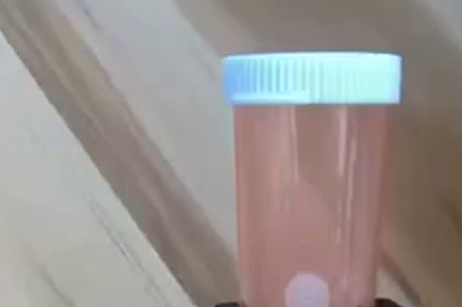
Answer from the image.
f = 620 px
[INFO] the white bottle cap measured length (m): 0.025
